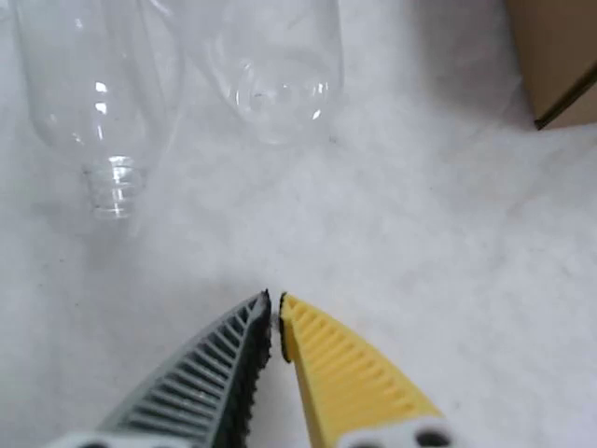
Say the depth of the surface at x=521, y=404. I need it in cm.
13.8
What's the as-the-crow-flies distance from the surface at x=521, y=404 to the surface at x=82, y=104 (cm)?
20.0
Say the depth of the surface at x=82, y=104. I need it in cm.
17.6
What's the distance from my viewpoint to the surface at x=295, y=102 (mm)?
168
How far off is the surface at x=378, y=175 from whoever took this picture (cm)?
16.1
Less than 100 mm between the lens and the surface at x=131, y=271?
No.
